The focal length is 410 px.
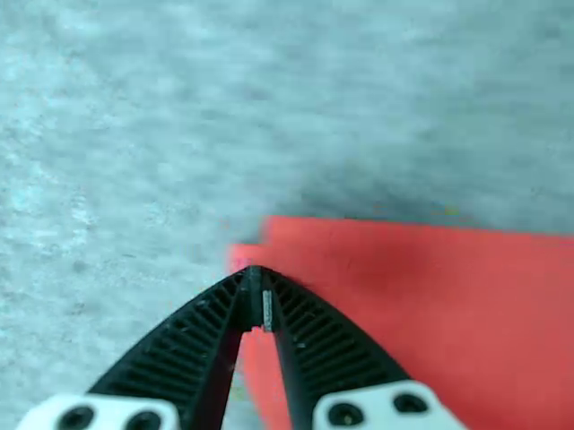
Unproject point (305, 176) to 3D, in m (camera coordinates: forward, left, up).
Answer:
(0.116, -0.008, 0.010)

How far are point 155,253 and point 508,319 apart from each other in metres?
0.108

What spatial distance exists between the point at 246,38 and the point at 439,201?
71mm

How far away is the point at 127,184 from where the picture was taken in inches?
4.55

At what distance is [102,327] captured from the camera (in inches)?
5.25

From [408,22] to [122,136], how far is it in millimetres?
79

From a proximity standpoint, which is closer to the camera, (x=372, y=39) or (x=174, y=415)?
(x=174, y=415)

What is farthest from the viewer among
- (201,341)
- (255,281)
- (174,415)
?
(255,281)

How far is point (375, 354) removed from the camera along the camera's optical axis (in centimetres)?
8.7

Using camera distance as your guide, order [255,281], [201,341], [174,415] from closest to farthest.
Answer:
[174,415] → [201,341] → [255,281]

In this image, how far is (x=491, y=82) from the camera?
0.354 feet

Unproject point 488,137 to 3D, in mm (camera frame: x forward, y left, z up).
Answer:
(113, -58, 20)

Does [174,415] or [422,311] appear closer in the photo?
[174,415]

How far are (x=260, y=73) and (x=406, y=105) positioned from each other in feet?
0.130

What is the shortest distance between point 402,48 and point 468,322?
8.2 cm

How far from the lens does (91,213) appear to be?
11.9 centimetres

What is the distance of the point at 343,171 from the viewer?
0.380 feet

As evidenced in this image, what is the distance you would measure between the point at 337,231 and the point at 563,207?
68mm

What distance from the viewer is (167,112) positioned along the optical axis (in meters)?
0.108

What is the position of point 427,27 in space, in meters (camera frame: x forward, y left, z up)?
(0.102, -0.038, 0.046)

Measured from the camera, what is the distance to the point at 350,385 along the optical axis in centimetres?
8.0

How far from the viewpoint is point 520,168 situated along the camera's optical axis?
0.117 m
